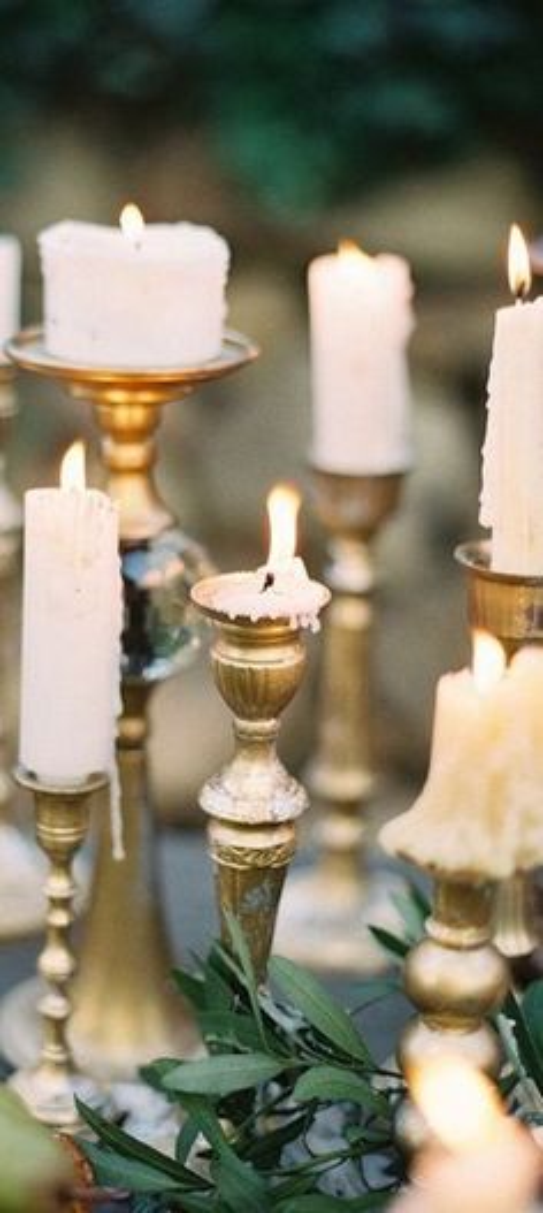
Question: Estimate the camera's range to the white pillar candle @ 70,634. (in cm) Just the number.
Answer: 154.6

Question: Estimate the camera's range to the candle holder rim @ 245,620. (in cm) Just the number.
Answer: 145.1

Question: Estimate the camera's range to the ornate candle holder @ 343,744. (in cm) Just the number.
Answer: 194.4

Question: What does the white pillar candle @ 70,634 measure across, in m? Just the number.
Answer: 0.040

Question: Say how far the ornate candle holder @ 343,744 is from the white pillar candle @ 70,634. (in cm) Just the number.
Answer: 42.2

